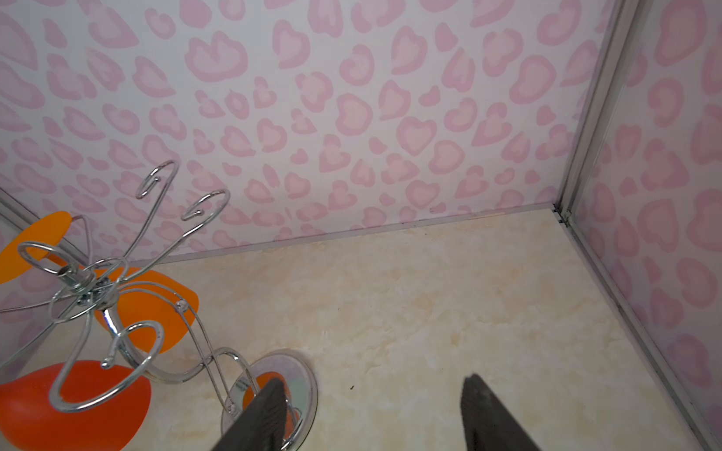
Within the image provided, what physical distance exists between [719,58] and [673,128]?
0.084 metres

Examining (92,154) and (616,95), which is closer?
(616,95)

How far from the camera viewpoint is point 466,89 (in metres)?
0.485

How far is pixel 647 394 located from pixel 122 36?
0.877 meters

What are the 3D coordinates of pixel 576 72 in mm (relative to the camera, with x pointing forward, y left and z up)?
(458, -345, 229)

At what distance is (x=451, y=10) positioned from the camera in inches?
16.42

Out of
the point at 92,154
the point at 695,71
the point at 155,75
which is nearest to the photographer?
the point at 695,71

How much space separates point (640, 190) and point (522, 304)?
241mm

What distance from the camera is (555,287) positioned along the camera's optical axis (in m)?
0.482

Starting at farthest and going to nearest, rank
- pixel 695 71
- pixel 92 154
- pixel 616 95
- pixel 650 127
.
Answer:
pixel 92 154
pixel 616 95
pixel 650 127
pixel 695 71

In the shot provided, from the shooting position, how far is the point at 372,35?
1.458ft

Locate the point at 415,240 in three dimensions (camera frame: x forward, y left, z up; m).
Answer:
(0.618, -0.117, -0.030)

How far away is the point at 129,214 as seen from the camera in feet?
2.294

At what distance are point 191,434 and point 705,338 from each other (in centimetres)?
72.9

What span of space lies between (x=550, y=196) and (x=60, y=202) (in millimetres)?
1083

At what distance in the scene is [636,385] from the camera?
1.214 feet

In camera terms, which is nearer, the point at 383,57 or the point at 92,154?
the point at 383,57

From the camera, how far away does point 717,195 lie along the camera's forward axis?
328mm

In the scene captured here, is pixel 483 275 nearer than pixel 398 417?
No

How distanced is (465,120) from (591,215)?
31.2cm

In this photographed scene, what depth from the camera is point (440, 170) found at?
590 millimetres

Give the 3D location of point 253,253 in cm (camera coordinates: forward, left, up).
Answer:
(70.1, 25.1, -6.3)

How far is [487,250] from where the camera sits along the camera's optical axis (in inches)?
22.05
